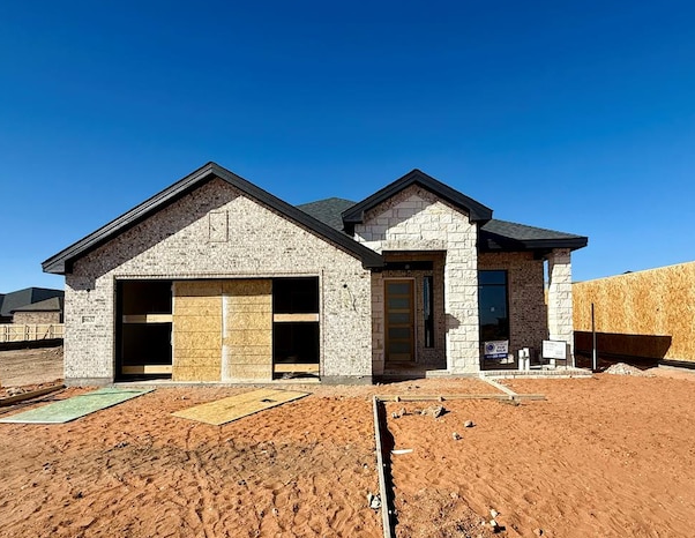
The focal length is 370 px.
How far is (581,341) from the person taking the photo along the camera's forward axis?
63.5ft

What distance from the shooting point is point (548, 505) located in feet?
14.1

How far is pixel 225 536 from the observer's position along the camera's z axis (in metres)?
3.80

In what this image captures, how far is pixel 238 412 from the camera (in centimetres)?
832

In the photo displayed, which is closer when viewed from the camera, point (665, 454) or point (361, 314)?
point (665, 454)

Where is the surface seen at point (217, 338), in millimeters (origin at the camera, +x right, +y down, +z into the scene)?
(-4046, 2186, 11463)

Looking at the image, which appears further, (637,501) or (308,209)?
(308,209)

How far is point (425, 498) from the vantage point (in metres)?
4.43

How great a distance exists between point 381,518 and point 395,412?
160 inches

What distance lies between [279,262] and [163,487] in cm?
712

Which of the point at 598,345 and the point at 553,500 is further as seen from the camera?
the point at 598,345

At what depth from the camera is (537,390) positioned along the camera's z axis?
1022 cm

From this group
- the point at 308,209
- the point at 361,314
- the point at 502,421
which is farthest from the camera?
the point at 308,209

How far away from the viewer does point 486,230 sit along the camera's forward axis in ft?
46.5

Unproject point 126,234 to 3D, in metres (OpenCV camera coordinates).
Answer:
(-6.79, -1.04, 11.40)

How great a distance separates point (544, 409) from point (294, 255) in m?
7.74

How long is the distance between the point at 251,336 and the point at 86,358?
4931 millimetres

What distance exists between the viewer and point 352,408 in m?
8.54

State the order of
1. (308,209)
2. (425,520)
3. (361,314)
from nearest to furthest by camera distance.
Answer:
(425,520) < (361,314) < (308,209)

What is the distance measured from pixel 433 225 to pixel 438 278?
2.63 metres

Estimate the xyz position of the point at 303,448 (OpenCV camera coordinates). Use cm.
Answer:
(-75, 304, 615)

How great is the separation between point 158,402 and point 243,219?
18.1 ft

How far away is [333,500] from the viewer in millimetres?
4440
